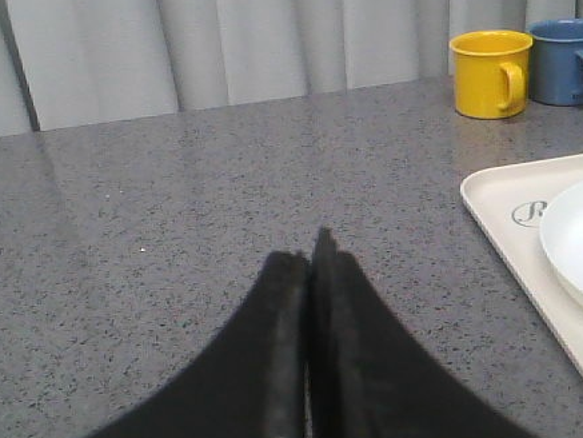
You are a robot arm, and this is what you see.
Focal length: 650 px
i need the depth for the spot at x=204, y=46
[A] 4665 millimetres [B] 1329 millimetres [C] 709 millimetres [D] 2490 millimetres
[C]
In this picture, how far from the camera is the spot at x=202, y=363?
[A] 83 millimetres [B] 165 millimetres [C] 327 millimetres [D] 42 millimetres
[A]
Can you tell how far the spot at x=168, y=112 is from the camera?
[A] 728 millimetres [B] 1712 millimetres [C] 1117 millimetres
[A]
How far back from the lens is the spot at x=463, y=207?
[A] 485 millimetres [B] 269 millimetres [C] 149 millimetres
[A]
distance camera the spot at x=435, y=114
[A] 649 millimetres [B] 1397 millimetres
[A]
